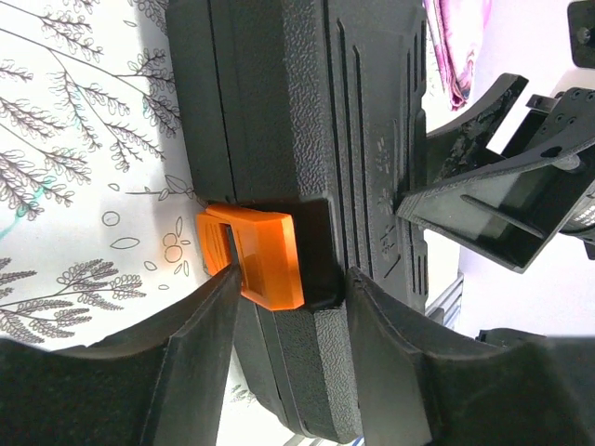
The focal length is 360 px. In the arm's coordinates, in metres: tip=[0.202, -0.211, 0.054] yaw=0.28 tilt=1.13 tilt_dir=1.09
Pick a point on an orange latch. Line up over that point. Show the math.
Orange latch: at (263, 234)
Where the gripper would land: (290, 273)
Error right in the picture ≈ -0.020 m
Error up in the picture ≈ 0.019 m
Picture right, in the arm's axes = (cos(yaw), sin(yaw)) = (cos(0.28), sin(0.28)) = (0.961, 0.276)
Picture up, in the arm's axes = (-sin(yaw), cos(yaw)) = (-0.276, 0.961)
Move = error right × picture right + error up × picture up = -0.020 × (0.961, 0.276) + 0.019 × (-0.276, 0.961) = (-0.024, 0.013) m
Goal = tip + move = (0.202, -0.211) + (-0.024, 0.013) = (0.178, -0.198) m
Distance to move = √((-0.024)² + 0.013²) = 0.027 m
Lined up before the move (within 0.02 m)? 0.027 ≥ 0.02, so no
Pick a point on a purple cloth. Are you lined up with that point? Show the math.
Purple cloth: at (457, 22)
Where the gripper would land: (290, 273)
Error right in the picture ≈ 0.384 m
Error up in the picture ≈ 0.220 m
Picture right, in the arm's axes = (cos(yaw), sin(yaw)) = (cos(0.28), sin(0.28)) = (0.961, 0.276)
Picture up, in the arm's axes = (-sin(yaw), cos(yaw)) = (-0.276, 0.961)
Move = error right × picture right + error up × picture up = 0.384 × (0.961, 0.276) + 0.220 × (-0.276, 0.961) = (0.308, 0.317) m
Goal = tip + move = (0.202, -0.211) + (0.308, 0.317) = (0.510, 0.106) m
Distance to move = √(0.308² + 0.317²) = 0.442 m
Lined up (within 0.02 m)? 0.442 ≥ 0.02, so no
